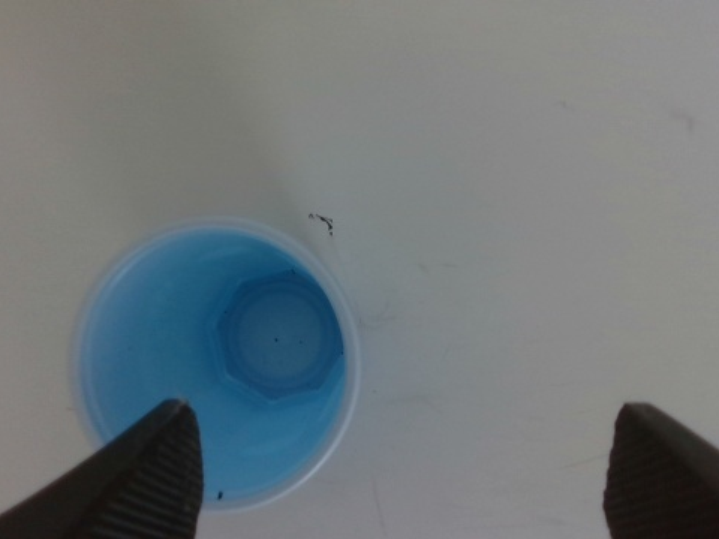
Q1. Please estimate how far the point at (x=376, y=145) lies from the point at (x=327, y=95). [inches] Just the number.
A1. 1.0

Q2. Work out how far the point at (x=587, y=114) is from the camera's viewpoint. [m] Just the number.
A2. 0.234

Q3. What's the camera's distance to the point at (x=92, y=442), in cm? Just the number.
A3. 24.4

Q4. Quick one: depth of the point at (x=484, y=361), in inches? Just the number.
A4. 9.2

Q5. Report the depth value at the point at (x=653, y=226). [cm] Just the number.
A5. 23.1

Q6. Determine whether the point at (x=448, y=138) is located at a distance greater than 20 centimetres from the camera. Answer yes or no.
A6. Yes

